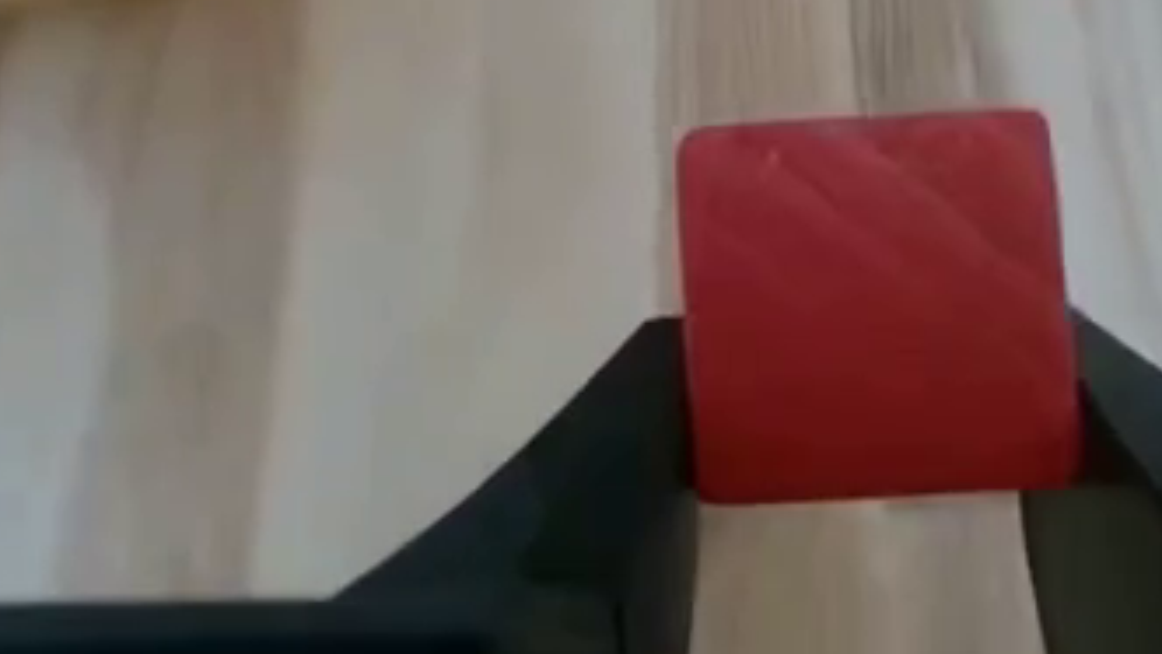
<question>Wider than 0.018 m? I mean the red cube.</question>
<answer>yes</answer>
<question>Camera-to-red cube range? Round it.</question>
<answer>0.09 m</answer>
